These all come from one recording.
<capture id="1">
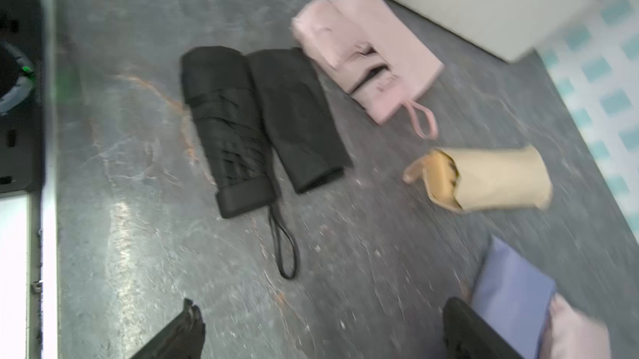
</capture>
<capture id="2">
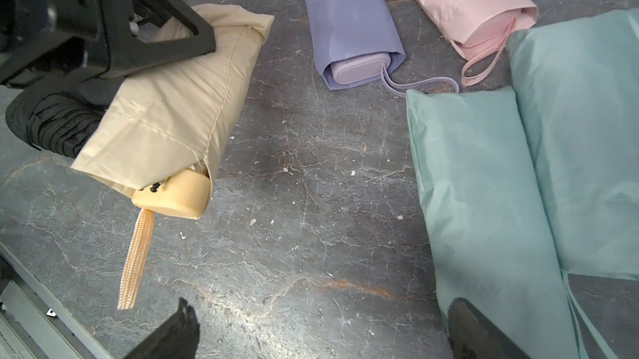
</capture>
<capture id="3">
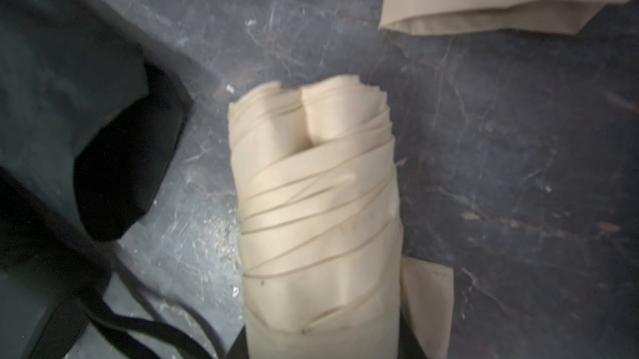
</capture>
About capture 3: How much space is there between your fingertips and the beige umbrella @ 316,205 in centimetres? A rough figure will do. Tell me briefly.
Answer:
About 6 cm straight-line.
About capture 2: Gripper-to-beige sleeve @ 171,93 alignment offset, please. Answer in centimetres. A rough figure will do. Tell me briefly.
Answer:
9 cm to the left and 6 cm up.
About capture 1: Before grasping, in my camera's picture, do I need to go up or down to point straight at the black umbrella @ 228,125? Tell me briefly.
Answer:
Up, as the camera sees it.
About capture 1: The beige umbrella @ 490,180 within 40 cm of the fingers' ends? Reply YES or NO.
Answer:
YES.
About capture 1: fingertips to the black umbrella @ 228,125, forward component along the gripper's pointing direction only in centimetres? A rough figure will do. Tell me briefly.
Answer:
17 cm from the fingertips.
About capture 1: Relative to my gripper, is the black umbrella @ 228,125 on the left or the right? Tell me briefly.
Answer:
The black umbrella @ 228,125? left.
